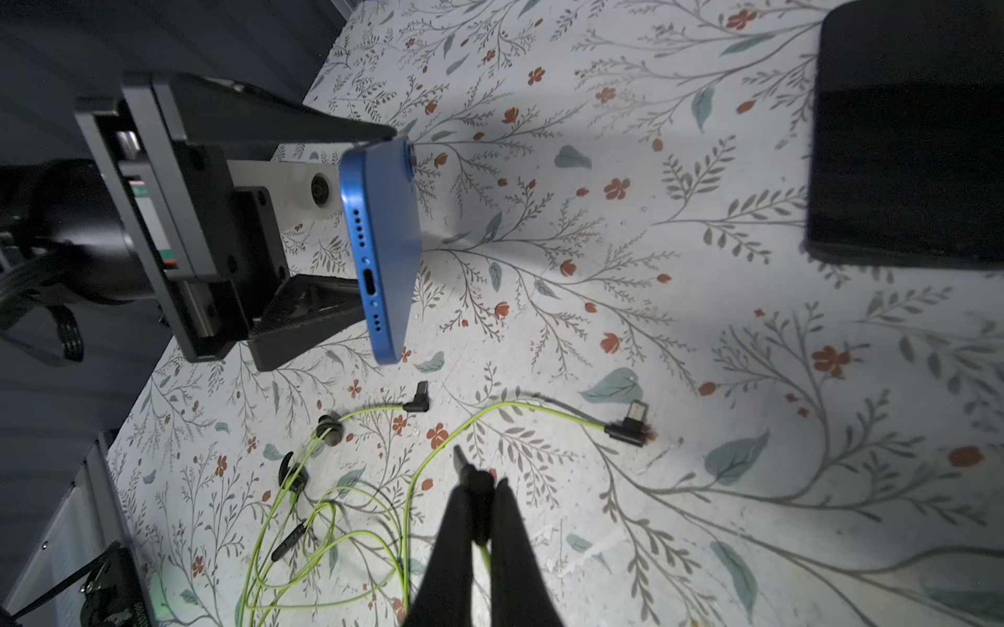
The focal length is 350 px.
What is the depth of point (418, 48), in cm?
41.3
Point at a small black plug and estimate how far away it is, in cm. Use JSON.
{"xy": [629, 432], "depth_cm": 18.3}
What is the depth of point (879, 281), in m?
0.161
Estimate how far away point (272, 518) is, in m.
0.286
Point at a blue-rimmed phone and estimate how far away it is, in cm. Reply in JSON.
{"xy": [378, 218], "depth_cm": 10.8}
